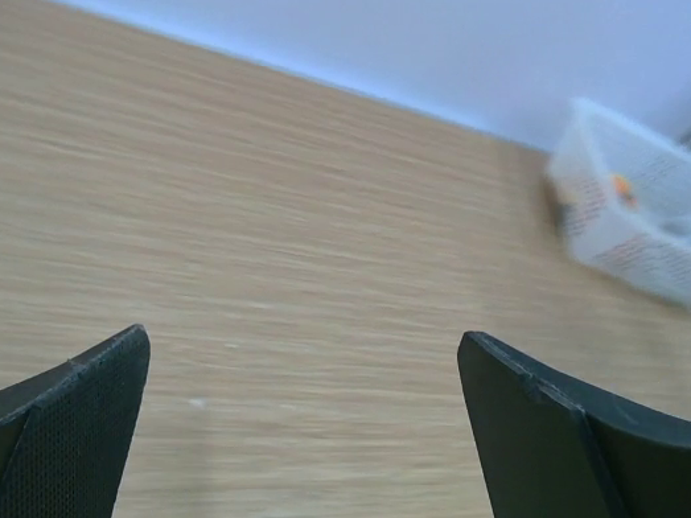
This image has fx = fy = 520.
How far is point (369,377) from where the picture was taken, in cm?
40.4cm.
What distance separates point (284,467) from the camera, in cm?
33.1cm.
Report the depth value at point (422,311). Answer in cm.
47.3cm.
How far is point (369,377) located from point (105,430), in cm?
30.2cm.
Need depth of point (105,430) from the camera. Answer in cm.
11.6cm.
